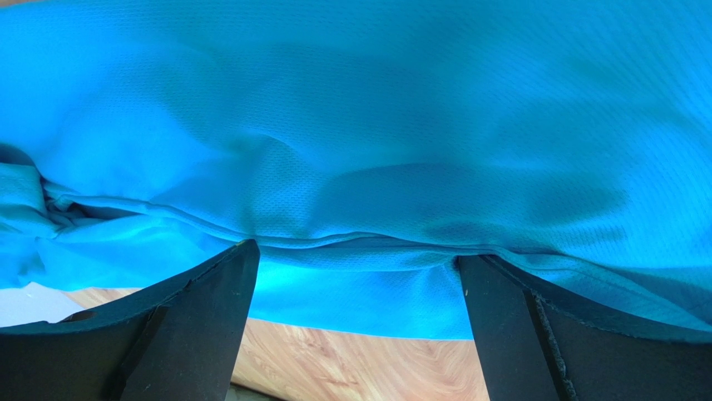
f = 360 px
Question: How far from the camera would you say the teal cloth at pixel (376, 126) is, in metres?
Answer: approx. 0.116 m

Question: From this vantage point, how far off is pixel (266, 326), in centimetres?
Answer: approx. 31.7 cm

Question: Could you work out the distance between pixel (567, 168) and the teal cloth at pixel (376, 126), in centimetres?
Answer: approx. 5.9 cm

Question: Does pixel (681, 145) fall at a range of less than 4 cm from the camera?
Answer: no

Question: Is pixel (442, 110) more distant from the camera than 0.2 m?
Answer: no

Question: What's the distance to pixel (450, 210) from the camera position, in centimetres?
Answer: approx. 12.8 cm

